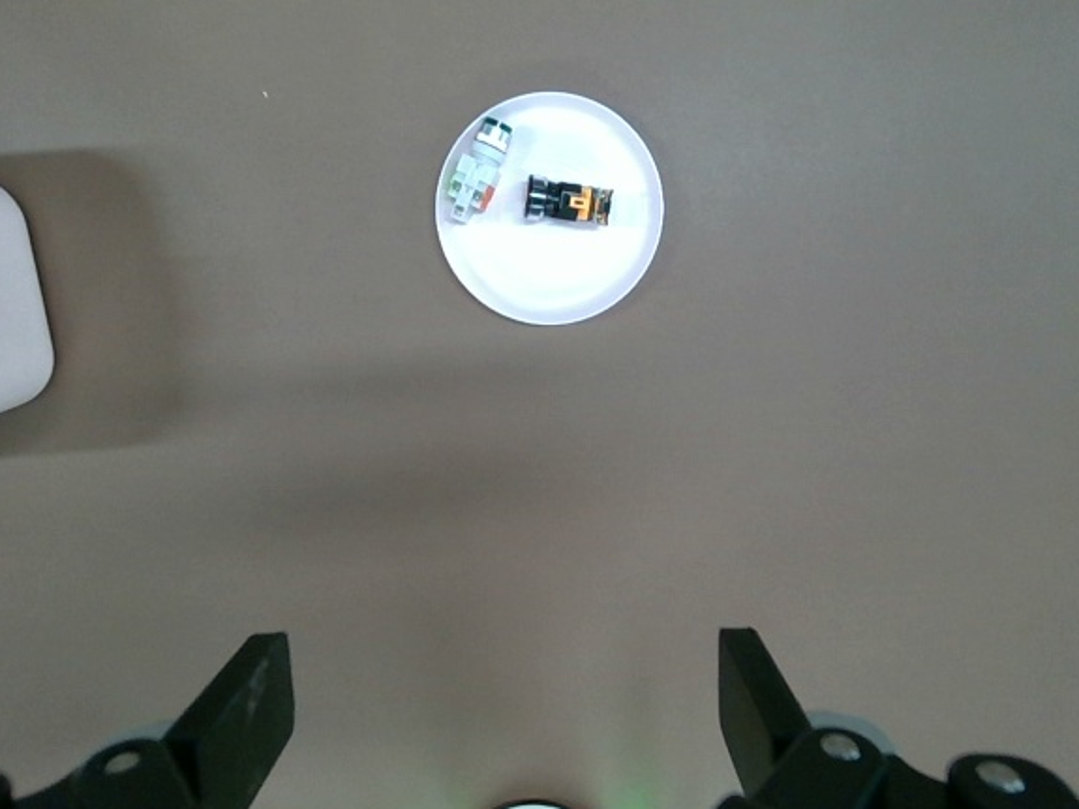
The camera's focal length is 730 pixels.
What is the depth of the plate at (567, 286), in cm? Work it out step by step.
Actual span: about 18.6 cm
Edge pixels: (549, 92), (549, 325)
Span in the image = 325 - 92 = 233 px
Depth = focal length * actual span / span in the image = 730 * 18.6 / 233 = 58.3 cm
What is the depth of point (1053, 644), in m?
0.661
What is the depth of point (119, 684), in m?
0.694
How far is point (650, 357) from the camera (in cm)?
62.4
